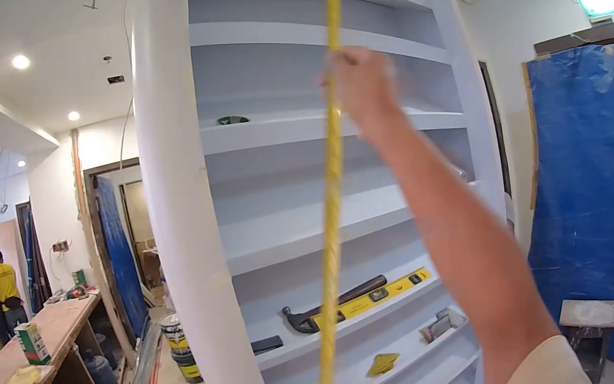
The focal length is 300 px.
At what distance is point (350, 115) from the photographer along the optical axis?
298 millimetres

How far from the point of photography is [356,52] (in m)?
0.298

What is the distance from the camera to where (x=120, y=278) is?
2.906 metres

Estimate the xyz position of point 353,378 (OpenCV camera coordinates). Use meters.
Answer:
(0.142, 0.577, 0.772)

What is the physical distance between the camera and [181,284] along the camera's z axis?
495mm

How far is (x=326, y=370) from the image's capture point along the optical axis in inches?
11.21

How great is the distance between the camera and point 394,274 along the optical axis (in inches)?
34.57

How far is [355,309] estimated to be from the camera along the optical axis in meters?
0.764

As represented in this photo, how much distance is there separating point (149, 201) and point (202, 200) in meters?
0.115

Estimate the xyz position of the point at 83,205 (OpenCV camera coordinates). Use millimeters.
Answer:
(-2491, 123, 2582)

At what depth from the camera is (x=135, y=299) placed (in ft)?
10.441

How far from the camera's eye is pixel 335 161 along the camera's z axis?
0.312 metres

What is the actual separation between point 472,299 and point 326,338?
6.23 inches

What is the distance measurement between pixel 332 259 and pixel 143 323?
3.971 metres

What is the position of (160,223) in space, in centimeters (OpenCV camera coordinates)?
(-26.8, 5.6, 48.9)
